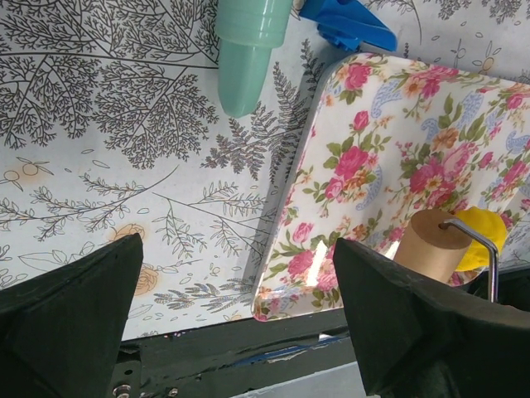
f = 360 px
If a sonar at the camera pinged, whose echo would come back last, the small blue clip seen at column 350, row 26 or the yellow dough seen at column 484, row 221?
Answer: The yellow dough.
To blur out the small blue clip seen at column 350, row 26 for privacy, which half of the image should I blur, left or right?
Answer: Right.
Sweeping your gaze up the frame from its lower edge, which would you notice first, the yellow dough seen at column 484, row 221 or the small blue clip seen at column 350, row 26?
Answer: The yellow dough.
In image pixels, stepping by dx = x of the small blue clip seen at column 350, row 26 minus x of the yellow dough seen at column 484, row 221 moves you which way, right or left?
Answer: Left.
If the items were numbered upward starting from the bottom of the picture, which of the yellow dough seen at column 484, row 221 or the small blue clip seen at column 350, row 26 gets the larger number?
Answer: The small blue clip.
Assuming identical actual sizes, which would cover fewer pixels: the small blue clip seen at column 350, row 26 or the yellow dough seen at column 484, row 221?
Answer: The yellow dough.
